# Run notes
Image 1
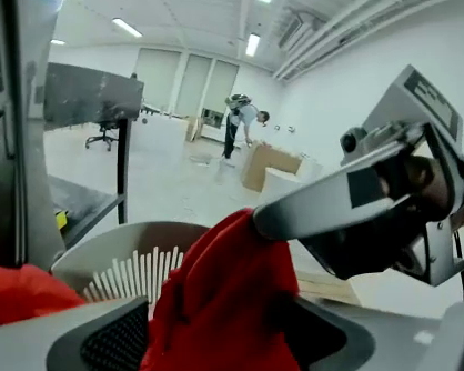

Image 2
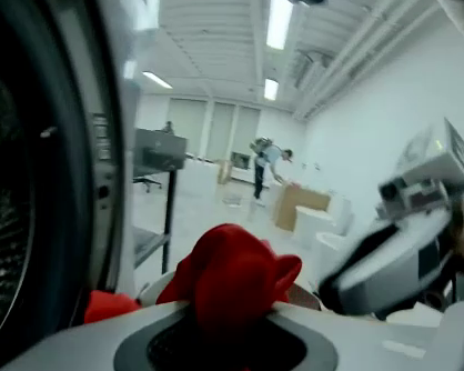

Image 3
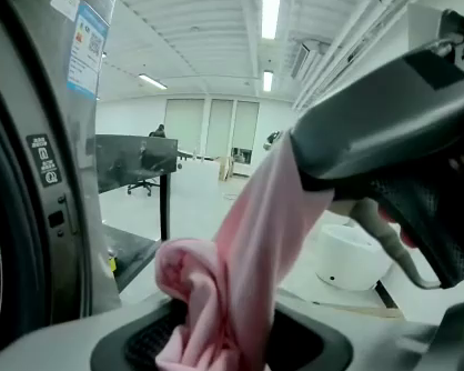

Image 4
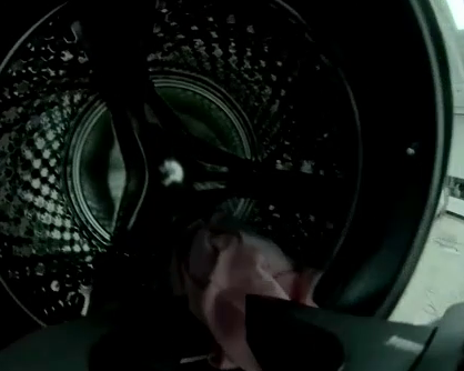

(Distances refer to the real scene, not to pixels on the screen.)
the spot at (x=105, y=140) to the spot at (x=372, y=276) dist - 53 cm
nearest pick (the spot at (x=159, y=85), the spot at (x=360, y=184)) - the spot at (x=360, y=184)
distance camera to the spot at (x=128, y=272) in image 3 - 53 cm
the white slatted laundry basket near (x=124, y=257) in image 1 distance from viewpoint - 24 cm
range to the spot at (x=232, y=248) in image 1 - 11 cm
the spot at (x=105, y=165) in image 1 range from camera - 180 cm
